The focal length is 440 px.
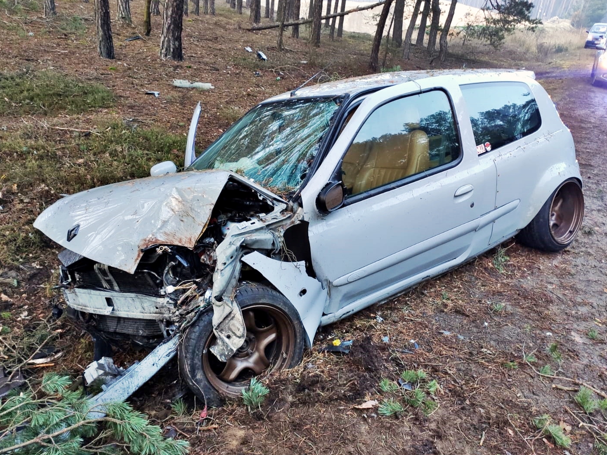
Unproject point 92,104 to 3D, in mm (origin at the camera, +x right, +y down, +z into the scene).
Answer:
(-3392, -1974, 7128)

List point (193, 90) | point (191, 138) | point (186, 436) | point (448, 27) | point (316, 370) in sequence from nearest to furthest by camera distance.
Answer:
point (186, 436), point (316, 370), point (191, 138), point (193, 90), point (448, 27)

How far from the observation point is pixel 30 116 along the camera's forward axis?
6426mm

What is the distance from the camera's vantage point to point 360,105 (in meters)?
3.05

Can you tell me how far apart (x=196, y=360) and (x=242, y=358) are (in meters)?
0.36

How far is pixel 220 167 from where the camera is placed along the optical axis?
332cm

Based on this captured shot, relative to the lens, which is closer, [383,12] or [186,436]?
[186,436]

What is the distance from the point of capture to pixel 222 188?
2730 mm

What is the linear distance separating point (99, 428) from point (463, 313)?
2.65m

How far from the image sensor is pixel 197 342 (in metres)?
2.41

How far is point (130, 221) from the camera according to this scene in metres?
2.59

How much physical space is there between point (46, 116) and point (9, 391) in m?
5.20

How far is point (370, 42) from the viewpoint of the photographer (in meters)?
25.8

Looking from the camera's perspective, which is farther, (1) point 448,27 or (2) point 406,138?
(1) point 448,27

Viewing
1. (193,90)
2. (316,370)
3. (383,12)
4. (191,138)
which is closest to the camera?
(316,370)

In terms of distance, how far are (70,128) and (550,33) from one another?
46.9 meters

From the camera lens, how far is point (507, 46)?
3245 centimetres

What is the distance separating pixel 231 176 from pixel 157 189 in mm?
482

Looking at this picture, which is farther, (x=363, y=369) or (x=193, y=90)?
(x=193, y=90)

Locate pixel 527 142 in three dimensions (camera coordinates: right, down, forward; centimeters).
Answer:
(197, -75, 389)

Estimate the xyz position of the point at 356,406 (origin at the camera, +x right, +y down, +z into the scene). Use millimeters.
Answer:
(304, 1033, 2526)

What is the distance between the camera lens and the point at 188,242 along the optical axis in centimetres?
249

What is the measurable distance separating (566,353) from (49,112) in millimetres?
7174
